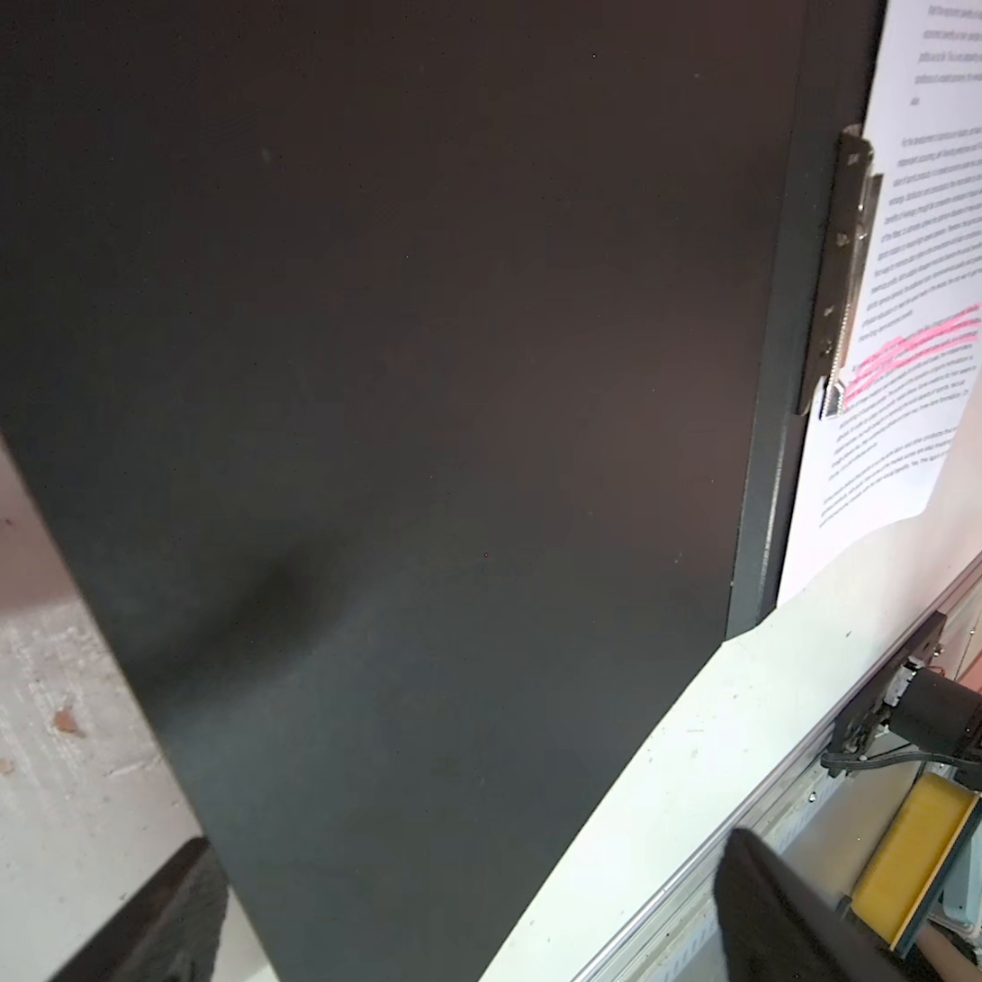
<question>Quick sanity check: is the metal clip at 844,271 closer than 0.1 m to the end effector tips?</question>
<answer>No.</answer>
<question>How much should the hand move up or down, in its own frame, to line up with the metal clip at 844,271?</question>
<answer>Up by 0.067 m.</answer>
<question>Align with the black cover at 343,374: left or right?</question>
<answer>Left.</answer>
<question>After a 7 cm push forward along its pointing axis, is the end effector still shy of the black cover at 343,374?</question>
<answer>No.</answer>
